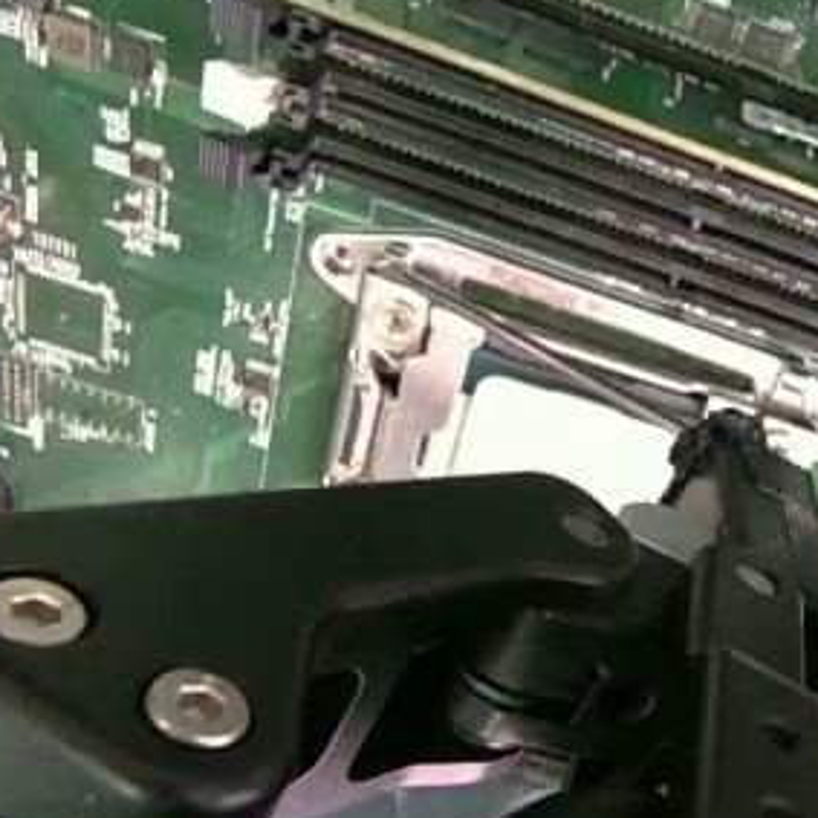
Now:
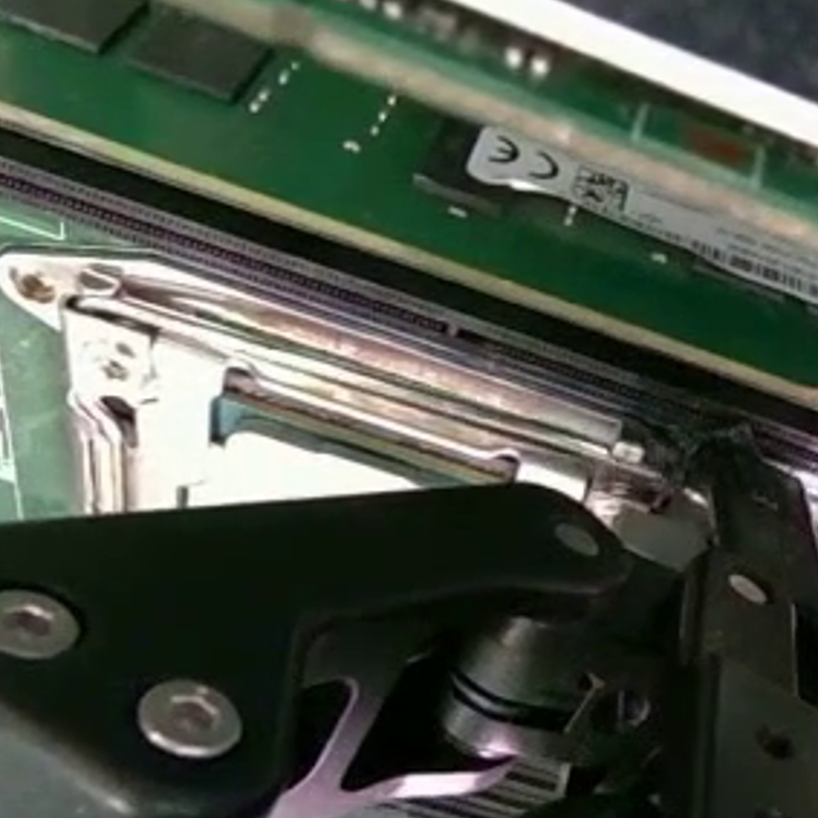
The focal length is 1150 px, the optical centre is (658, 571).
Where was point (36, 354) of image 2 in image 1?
[320, 325]
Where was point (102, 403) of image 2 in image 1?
[372, 363]
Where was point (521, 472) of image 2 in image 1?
[708, 404]
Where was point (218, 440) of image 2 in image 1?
[466, 391]
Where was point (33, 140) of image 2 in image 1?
[371, 140]
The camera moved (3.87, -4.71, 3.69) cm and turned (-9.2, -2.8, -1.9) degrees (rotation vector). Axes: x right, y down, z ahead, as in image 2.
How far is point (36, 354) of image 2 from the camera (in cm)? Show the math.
Match in image 1: (320, 325)
Lens distortion: small
Corrected for the turn = (320, 325) rotated by (9.2, 2.8, 1.9) degrees = (377, 117)
Disparity in x = 377 − 36 = 341 px
Pixels from centre = 377 − 658 = -281 px
Depth = (focal length × move right − pixels from centre × move ahead) ÷ disparity = (1150 × 3.87 − (-281) × 3.69) ÷ 341 = (4450.5 − (-1036.89)) ÷ 341 = 5487.39 ÷ 341 = 16.1 cm
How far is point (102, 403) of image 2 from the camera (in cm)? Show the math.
Match in image 1: (372, 363)
Lens distortion: small
Corrected for the turn = (372, 363) rotated by (9.2, 2.8, 1.9) degrees = (430, 159)
Disparity in x = 430 − 102 = 328 px
Pixels from centre = 430 − 658 = -228 px
Depth = (focal length × move right − pixels from centre × move ahead) ÷ disparity = (1150 × 3.87 − (-228) × 3.69) ÷ 328 = (4450.5 − (-841.32)) ÷ 328 = 5291.82 ÷ 328 = 16.1 cm
